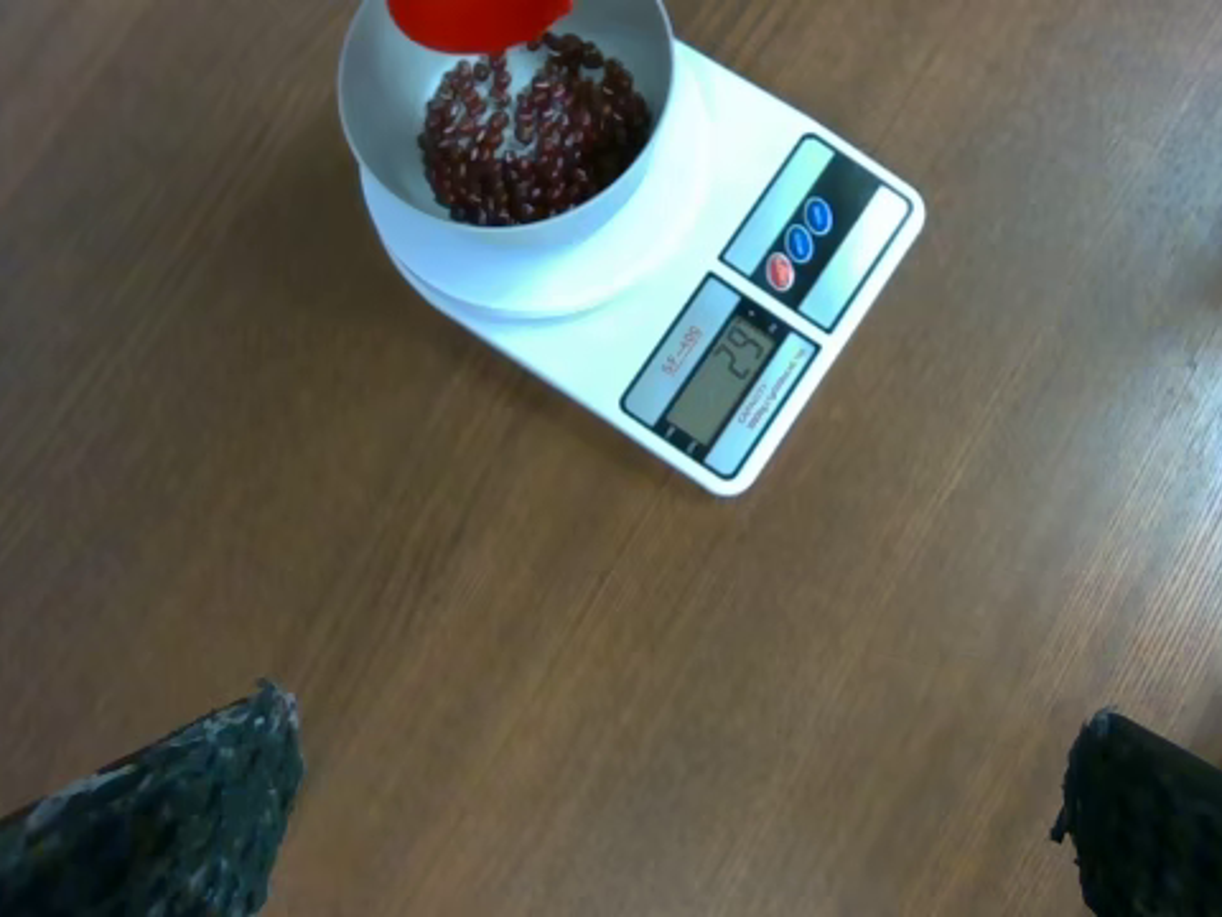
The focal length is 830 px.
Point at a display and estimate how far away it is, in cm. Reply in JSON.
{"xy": [742, 347], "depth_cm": 33.6}
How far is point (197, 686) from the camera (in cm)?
34.4
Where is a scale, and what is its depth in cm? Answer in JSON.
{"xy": [686, 317], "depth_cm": 33.6}
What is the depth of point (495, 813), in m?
0.330
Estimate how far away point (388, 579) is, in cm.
34.7
